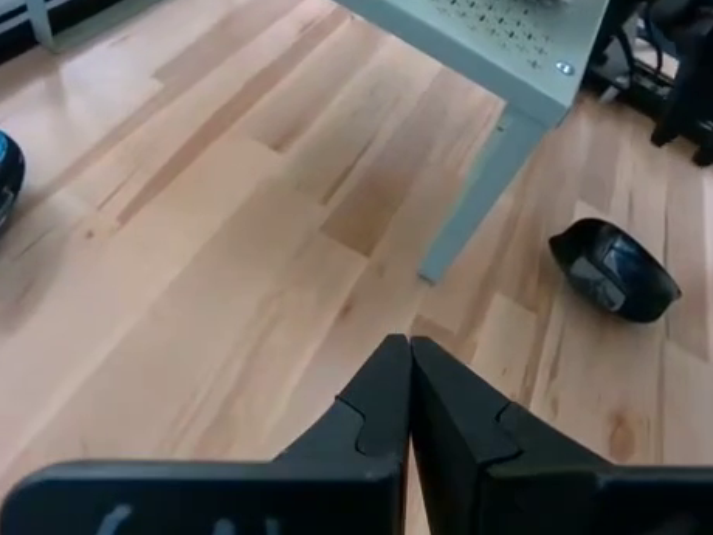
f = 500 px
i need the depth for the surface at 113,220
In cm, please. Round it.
I'd estimate 30 centimeters.
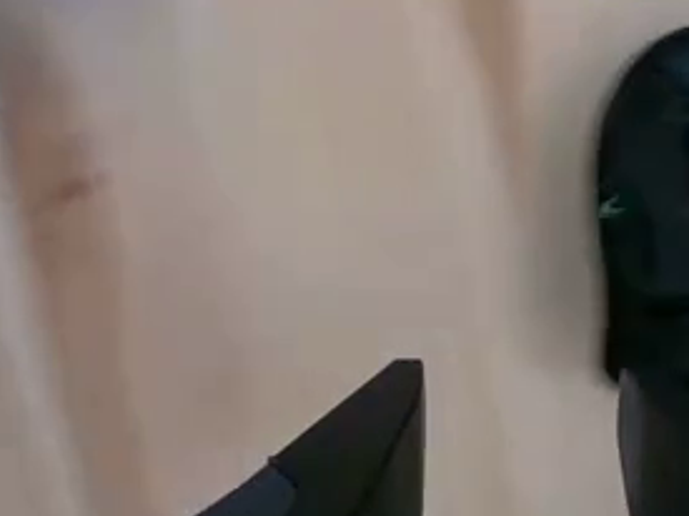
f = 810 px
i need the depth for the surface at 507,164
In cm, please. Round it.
I'd estimate 19 centimeters.
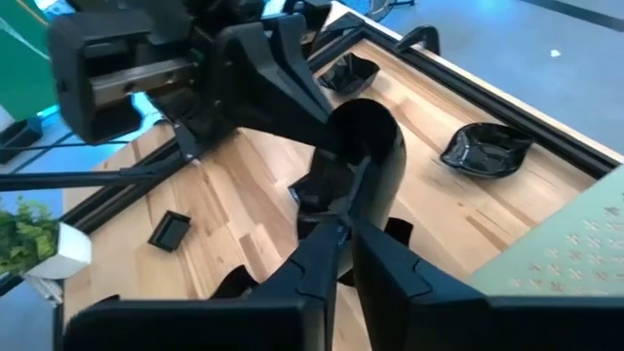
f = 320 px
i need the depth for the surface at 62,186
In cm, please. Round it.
I'd estimate 52 centimeters.
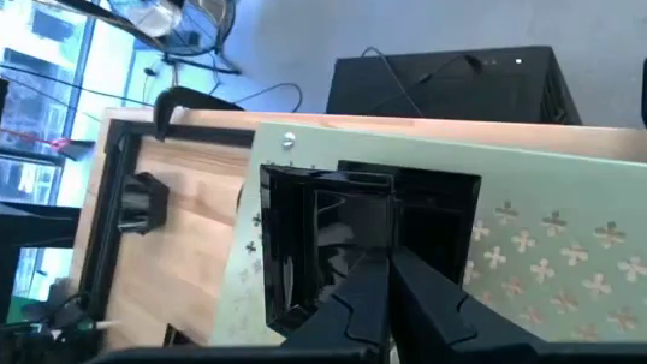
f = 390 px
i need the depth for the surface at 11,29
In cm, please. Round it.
I'd estimate 299 centimeters.
